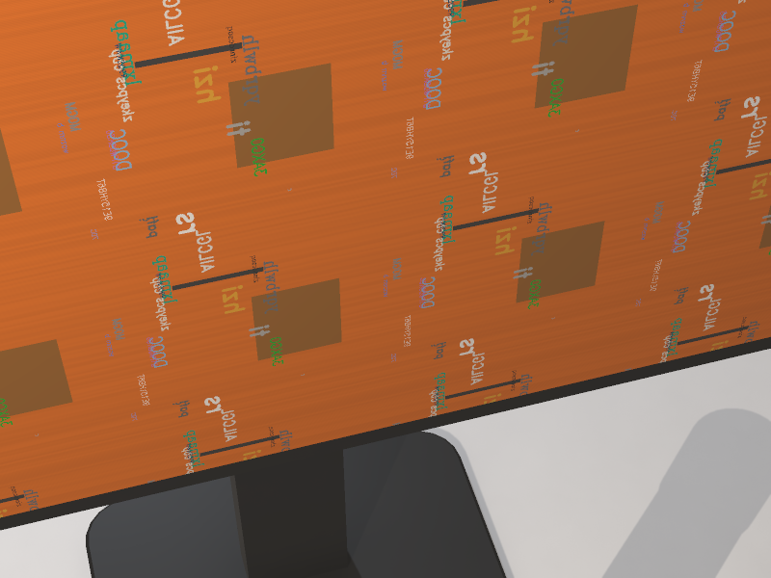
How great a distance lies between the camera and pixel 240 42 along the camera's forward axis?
1.779ft

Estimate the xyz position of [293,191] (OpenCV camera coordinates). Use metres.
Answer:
(-0.036, -0.038, 0.605)

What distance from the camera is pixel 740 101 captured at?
63.9 centimetres

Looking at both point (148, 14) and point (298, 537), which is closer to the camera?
point (148, 14)

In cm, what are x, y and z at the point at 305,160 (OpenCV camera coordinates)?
(-3.1, -5.0, 59.4)

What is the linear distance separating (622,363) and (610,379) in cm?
1.2

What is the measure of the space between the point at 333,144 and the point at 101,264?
10.3 cm

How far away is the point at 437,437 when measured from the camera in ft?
2.983

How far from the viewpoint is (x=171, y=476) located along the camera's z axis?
72.5 cm

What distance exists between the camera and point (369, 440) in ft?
2.460

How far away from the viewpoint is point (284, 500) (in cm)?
78.6

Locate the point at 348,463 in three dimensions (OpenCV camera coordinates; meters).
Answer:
(-0.022, 0.102, 0.898)

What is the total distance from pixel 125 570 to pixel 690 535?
31.8 centimetres

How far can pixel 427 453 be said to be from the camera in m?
0.902

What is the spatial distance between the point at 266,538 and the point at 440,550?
0.353 feet

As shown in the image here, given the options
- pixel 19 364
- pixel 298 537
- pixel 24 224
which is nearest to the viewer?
pixel 24 224

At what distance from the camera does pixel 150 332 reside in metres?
0.644

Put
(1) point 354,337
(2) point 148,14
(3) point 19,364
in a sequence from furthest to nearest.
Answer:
(1) point 354,337 → (3) point 19,364 → (2) point 148,14

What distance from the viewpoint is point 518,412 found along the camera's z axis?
93.3cm

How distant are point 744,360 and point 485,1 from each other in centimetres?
46.5

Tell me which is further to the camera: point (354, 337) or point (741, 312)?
point (741, 312)

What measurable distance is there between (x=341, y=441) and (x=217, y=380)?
0.089 meters

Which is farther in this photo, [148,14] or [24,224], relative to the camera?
[24,224]
